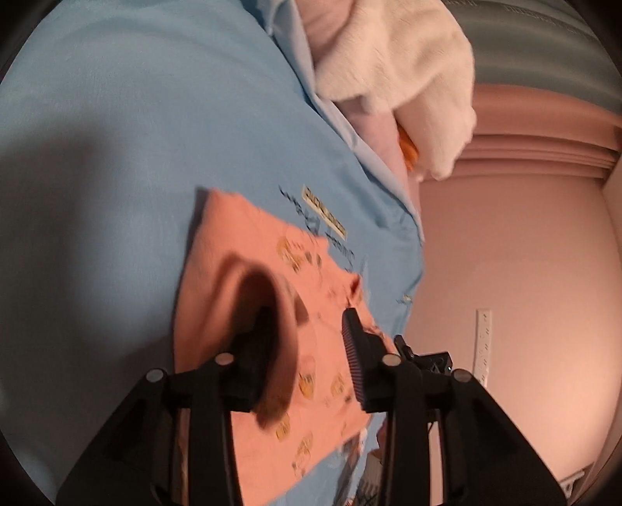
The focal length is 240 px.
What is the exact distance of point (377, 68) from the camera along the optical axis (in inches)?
7.30

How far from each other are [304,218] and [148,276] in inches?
5.22

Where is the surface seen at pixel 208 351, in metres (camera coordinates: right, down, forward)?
(-0.043, 0.040, 0.090)

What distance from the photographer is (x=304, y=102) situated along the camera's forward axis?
174mm

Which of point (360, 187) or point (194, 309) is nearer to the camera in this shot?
point (194, 309)

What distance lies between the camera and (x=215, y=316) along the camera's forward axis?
9.3cm

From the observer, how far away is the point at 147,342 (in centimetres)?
7.5

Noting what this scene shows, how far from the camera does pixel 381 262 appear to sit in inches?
17.05

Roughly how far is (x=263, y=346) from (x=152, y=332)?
0.154 feet

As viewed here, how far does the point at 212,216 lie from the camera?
10.0cm

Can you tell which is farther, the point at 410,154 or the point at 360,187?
the point at 410,154

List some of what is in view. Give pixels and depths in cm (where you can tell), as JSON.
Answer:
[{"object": "blue bedsheet", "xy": [136, 129], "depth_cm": 6.8}, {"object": "orange printed garment", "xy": [249, 249]}]

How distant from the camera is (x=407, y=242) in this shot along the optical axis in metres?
0.51

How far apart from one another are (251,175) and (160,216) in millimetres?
65

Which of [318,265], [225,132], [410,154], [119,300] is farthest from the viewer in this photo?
[410,154]

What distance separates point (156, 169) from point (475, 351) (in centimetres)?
133.8

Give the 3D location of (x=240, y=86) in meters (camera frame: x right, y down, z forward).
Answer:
(-0.041, -0.104, 0.114)

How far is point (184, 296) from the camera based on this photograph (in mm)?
90
